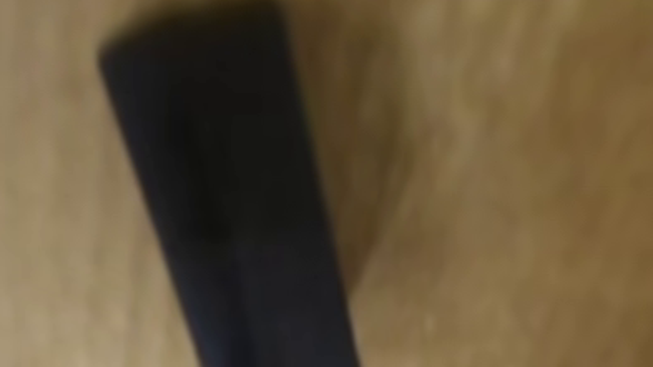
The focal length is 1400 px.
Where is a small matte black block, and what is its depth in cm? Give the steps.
Location: (201, 82)
Endpoints: (157, 231), (320, 190)
Size in the image = √((320 − 157)² + (231 − 190)²) = 168 px
Actual size ≈ 1.5 cm
Distance from the camera = focal length × actual size / size in the image = 1400 × 1.5 / 168 = 12.5 cm
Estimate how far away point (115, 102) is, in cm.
11.8
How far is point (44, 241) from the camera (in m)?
0.144
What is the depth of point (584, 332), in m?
0.147
